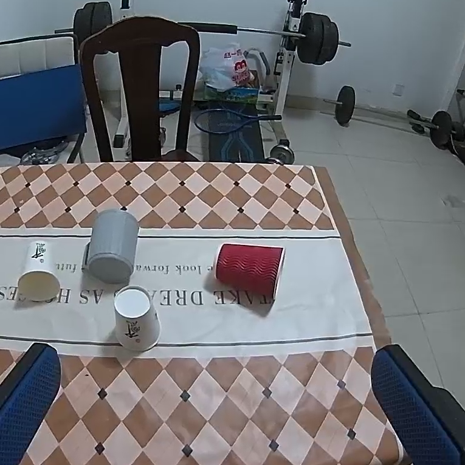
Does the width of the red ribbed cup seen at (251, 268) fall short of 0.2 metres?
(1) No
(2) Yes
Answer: 2
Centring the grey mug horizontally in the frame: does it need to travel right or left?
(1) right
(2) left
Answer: 1
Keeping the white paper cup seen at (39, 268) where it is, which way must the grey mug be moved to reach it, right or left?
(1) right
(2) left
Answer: 2
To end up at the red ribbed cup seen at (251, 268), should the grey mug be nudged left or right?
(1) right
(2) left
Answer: 1
